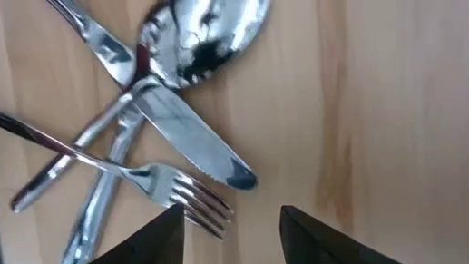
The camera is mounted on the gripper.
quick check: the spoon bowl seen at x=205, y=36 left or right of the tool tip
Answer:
Left
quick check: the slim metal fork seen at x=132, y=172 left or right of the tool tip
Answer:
Left
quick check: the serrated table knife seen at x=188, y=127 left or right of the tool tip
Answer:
Left
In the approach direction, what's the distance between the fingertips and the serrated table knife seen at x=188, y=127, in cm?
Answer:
3.4 cm
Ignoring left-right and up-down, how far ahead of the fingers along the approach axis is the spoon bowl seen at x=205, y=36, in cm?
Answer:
3.6 cm
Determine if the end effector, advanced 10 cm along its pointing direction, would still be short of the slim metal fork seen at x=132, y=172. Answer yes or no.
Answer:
No
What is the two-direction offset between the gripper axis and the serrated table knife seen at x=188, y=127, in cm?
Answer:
1.8 cm left, then 2.5 cm up
